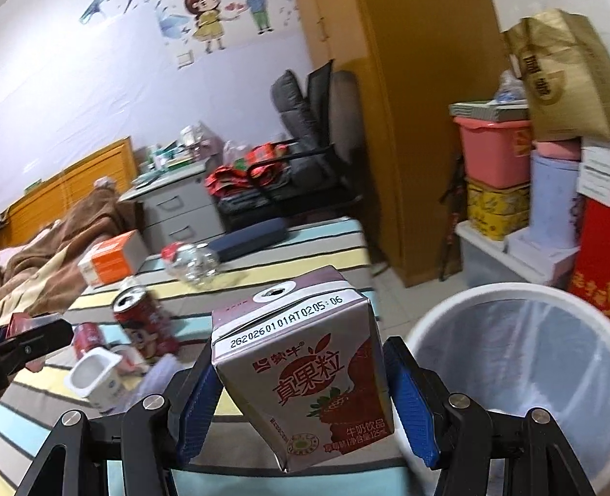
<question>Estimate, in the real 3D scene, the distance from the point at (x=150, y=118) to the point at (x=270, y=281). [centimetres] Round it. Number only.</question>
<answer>145</answer>
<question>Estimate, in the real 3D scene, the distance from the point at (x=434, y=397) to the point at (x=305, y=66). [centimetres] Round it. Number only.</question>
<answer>166</answer>
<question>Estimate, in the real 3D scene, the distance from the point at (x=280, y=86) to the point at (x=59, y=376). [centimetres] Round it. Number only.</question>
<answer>97</answer>
